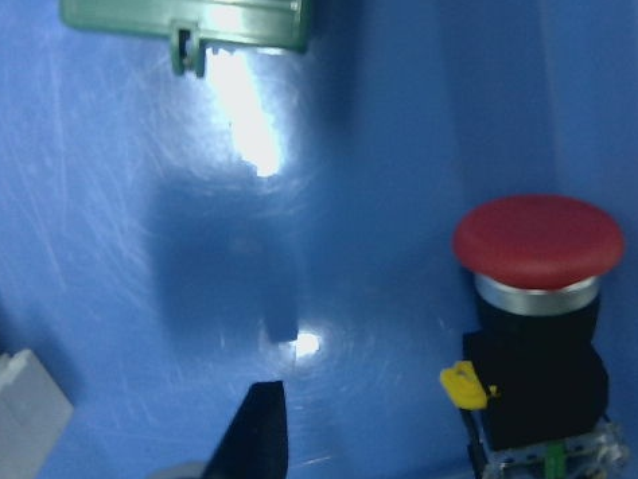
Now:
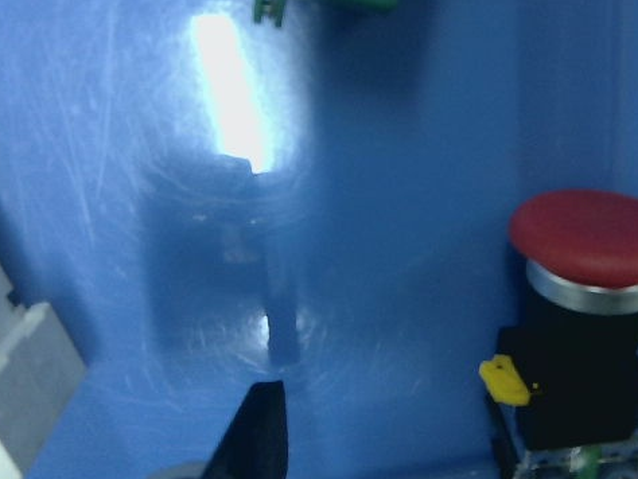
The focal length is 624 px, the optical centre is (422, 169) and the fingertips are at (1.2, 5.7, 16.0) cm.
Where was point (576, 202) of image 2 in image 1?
[518, 208]
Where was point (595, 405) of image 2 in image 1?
[553, 402]
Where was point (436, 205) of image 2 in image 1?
[386, 222]
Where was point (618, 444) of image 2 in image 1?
[582, 437]
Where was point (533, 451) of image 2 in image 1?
[498, 451]
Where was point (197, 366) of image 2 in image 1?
[178, 398]
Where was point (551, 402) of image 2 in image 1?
[510, 403]
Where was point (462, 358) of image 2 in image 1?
[431, 367]
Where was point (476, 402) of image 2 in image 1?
[450, 408]
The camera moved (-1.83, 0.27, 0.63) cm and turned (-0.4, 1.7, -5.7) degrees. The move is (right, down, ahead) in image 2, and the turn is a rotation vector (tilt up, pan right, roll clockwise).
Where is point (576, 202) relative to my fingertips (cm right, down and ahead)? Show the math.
In image 1: (518, 208)
Lens distortion: small
With the camera's turn undone = (518, 208) rotated by (0.4, -1.7, 5.7) degrees = (495, 212)
Disparity in x = 495 - 576 = -81 px
Pixels from centre = 495 - 422 = 73 px
Depth = (focal length × move right - pixels from centre × move ahead) / disparity = (624 × (-1.83) - 73 × 0.63) / (-81) = (-1141.92 - 45.99) / (-81) = -1187.91 / (-81) = 14.7 cm
Right of the camera = (x - centre x) × depth / focal length = (576 - 422) × 14.7 / 624 = 3.6 cm
Down from the camera = (y - centre y) × depth / focal length = (202 - 169) × 14.7 / 624 = 0.8 cm
From the fingertips = (right, down, depth) - fingertips = (3.6, 0.8, 14.7) - (1.2, 5.7, 16.0) = (2.4, -4.9, -1.3) cm
Between the fingers? no
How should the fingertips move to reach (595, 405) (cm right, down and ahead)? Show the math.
In image 1: (553, 402)
Lens distortion: small
With the camera's turn undone = (553, 402) rotated by (0.4, -1.7, 5.7) degrees = (510, 407)
Disparity in x = 510 - 595 = -85 px
Pixels from centre = 510 - 422 = 88 px
Depth = (focal length × move right - pixels from centre × move ahead) / disparity = (624 × (-1.83) - 88 × 0.63) / (-85) = (-1141.92 - 55.44) / (-85) = -1197.36 / (-85) = 14.1 cm
Right of the camera = (x - centre x) × depth / focal length = (595 - 422) × 14.1 / 624 = 3.9 cm
Down from the camera = (y - centre y) × depth / focal length = (405 - 169) × 14.1 / 624 = 5.3 cm
From the fingertips = (right, down, depth) - fingertips = (3.9, 5.3, 14.1) - (1.2, 5.7, 16.0) = (2.7, -0.4, -1.9) cm
Between the fingers? maybe
